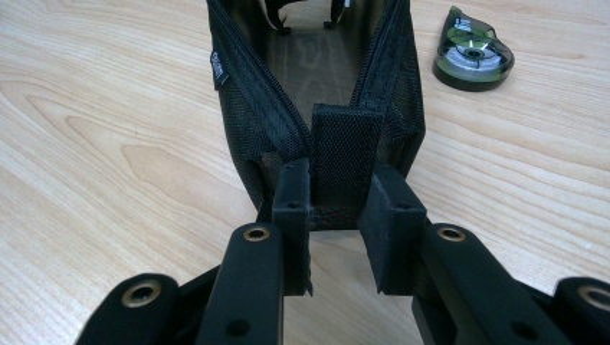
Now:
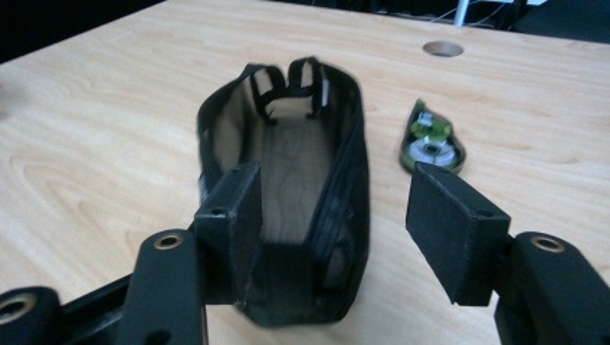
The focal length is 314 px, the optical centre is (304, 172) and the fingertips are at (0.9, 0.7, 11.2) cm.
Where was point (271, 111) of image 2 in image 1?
[284, 17]
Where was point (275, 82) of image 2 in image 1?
out of view
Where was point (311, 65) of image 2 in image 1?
out of view
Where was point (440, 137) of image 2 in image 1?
[483, 42]
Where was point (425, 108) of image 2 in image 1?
[461, 14]
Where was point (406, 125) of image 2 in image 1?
[440, 34]
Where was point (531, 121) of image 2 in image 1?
[585, 30]
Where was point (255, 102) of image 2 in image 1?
[265, 3]
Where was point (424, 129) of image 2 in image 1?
[463, 34]
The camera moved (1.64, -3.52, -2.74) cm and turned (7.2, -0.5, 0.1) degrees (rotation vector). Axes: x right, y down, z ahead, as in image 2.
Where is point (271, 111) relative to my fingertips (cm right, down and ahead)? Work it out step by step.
In image 1: (284, 17)
Lens distortion: small
Without the rotation = (284, 17) rotated by (-7.2, 0.5, -0.1) degrees = (287, 64)
Shift in y = 64 − 111 = -47 px
Pixels from centre = 64 − 172 = -108 px
Depth = (focal length × move down − pixels from centre × move ahead) / shift = (314 × (-3.52) − (-108) × (-2.74)) / (-47) = (-1105.28 − 295.92) / (-47) = -1401.2 / (-47) = 29.8 cm
Right of the camera = (x − centre x) × depth / focal length = (271 − 304) × 29.8 / 314 = -3.1 cm
Down from the camera = (y − centre y) × depth / focal length = (111 − 172) × 29.8 / 314 = -5.8 cm
From the fingertips = (right, down, depth) − fingertips = (-3.1, -5.8, 29.8) − (0.9, 0.7, 11.2) = (-4.0, -6.5, 18.6) cm
Would the fingertips close on that exact spot? no
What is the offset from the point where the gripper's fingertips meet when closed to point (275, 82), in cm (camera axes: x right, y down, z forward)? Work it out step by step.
In image 1: out of view, so can't triangulate
Depth by eye ≈ 27.9 cm
Right of the camera = (x − centre x) × depth / focal length = (275 − 304) × 27.9 / 314 = -2.6 cm
Down from the camera = (y − centre y) × depth / focal length = (82 − 172) × 27.9 / 314 = -8.0 cm
From the fingertips = (right, down, depth) − fingertips = (-2.6, -8.0, 27.9) − (0.9, 0.7, 11.2) = (-3.5, -8.7, 16.7) cm
Would the fingertips close on that exact spot? no
